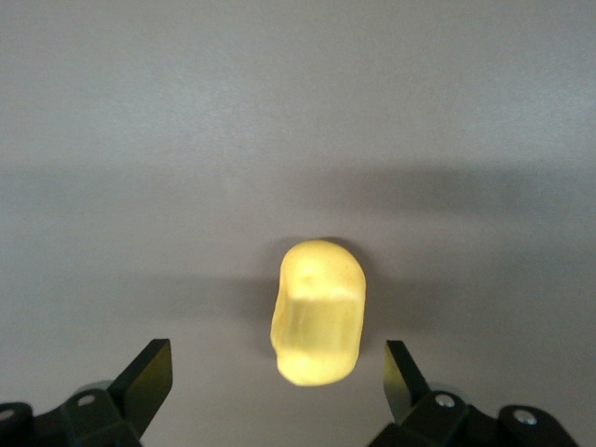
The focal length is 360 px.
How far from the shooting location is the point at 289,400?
0.273m

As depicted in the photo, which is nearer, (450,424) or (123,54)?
(450,424)

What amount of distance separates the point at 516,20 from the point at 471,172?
0.296ft

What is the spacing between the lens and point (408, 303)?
9.82 inches

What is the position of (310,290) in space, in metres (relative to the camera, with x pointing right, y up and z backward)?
(0.006, -0.037, -0.216)

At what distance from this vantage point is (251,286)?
0.853ft

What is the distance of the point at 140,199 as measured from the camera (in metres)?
0.257

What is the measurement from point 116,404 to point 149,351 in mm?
26

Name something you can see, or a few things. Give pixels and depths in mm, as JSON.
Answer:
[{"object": "potato", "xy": [318, 312], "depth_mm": 216}, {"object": "bare table", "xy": [298, 111], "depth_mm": 234}]

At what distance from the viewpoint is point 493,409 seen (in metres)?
0.257

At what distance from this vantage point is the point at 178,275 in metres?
0.264

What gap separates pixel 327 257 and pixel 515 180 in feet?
0.422

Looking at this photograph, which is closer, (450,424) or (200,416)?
(450,424)

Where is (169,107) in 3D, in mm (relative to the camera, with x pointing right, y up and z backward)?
(-88, 81, -242)

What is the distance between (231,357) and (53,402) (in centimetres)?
16.2

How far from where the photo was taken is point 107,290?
0.273 m

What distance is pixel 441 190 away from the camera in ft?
0.764

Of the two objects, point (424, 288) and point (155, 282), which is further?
point (155, 282)
